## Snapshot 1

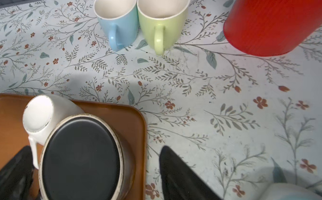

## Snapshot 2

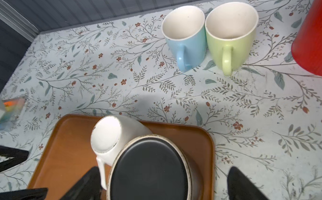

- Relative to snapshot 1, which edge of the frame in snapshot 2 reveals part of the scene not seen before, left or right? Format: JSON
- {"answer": "left"}
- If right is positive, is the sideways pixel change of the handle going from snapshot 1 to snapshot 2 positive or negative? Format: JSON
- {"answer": "positive"}
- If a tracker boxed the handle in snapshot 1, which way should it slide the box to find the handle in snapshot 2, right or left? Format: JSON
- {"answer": "right"}
